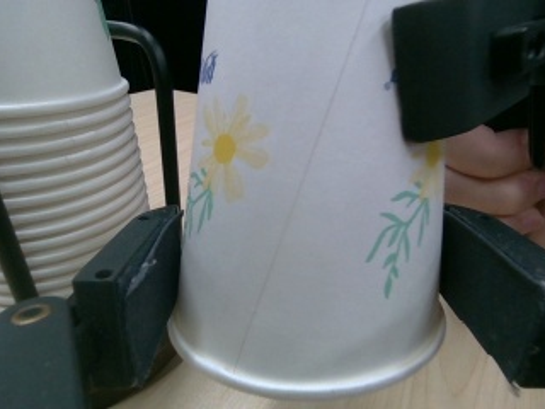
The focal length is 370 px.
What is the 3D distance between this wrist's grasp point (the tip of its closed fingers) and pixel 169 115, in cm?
7.2

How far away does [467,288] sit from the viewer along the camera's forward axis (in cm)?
7.9

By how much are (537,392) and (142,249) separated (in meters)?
0.176

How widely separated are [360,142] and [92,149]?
94mm

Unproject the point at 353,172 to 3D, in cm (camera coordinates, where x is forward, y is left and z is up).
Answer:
(6.1, -1.3, 0.5)

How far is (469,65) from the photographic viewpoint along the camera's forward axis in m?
0.062

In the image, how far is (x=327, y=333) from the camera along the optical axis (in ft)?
0.221

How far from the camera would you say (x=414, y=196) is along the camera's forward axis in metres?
0.066

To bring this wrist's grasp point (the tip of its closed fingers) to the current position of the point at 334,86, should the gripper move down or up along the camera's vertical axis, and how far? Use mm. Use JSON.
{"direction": "up", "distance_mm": 26}

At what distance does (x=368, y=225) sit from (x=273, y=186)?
0.059 feet

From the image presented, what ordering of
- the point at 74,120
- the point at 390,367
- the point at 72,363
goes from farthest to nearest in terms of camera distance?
the point at 74,120
the point at 390,367
the point at 72,363

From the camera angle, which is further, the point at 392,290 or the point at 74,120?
the point at 74,120

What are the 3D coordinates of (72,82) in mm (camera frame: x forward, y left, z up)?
(110, 60, 36)

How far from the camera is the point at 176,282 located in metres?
0.086

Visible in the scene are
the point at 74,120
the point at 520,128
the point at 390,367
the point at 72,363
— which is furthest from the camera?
the point at 520,128

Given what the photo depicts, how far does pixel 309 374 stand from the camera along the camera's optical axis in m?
0.069

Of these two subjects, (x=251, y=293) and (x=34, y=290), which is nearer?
(x=251, y=293)

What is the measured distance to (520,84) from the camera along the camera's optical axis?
0.076 metres

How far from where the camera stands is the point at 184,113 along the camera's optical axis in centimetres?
53.8

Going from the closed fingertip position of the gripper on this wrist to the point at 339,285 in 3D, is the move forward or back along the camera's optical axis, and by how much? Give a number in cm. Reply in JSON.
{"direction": "back", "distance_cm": 4.8}

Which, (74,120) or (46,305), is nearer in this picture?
(46,305)

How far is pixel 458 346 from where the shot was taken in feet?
0.577

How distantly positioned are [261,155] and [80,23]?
0.086 meters

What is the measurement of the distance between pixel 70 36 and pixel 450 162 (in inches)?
5.56

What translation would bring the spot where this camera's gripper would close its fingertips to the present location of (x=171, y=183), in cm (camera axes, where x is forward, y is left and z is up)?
(4.3, 5.3, 1.7)

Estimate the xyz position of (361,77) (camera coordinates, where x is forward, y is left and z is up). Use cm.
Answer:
(5.8, -1.4, 2.0)

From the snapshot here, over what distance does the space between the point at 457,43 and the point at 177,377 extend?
154mm
